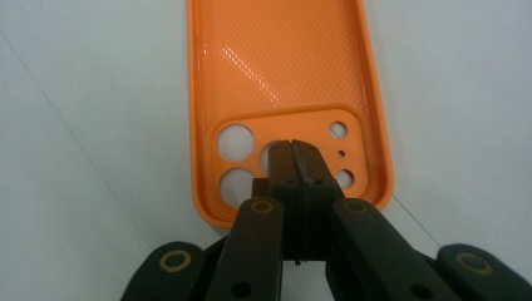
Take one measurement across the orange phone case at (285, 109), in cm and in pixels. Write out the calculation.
True size ≈ 8.1 cm
Endpoints: (189, 114), (382, 106)
Size in the image = √((382 - 189)² + (114 - 106)²) = 193 px
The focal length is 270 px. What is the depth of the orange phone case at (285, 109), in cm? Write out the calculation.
Distance = focal length × true size / size in the image = 270 × 8.1 / 193 = 11.3 cm
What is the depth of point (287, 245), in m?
0.08
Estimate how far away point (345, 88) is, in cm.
11.6
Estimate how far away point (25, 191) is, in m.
0.13
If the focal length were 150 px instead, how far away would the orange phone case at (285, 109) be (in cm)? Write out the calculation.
Distance = focal length × true size / size in the image = 150 × 8.1 / 193 = 6.3 cm
